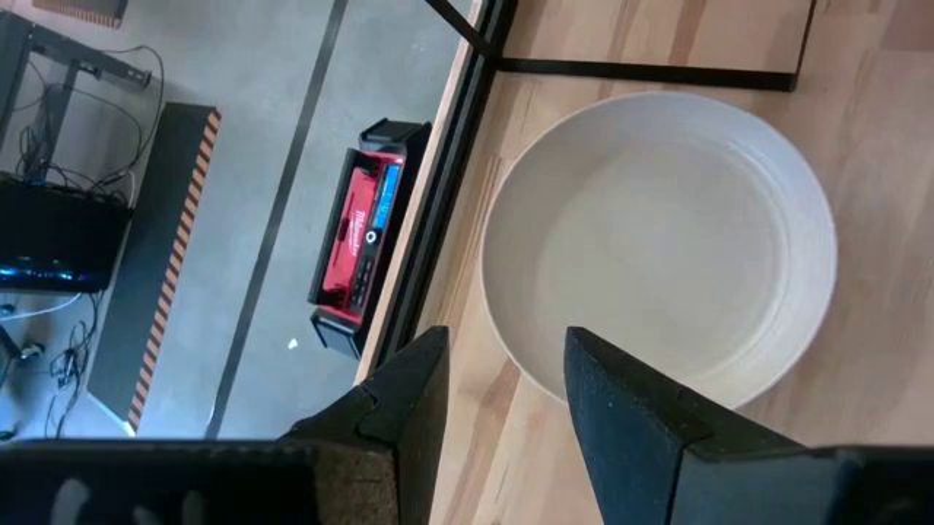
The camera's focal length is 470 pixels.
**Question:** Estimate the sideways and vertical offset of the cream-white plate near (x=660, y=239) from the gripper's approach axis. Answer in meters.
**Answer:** right: 0.109 meters / down: 0.030 meters

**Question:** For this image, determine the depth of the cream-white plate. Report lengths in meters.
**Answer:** about 0.298 meters

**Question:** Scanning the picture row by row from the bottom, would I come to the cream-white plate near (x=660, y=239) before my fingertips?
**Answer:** no

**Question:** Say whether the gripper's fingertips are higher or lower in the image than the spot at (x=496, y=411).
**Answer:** higher

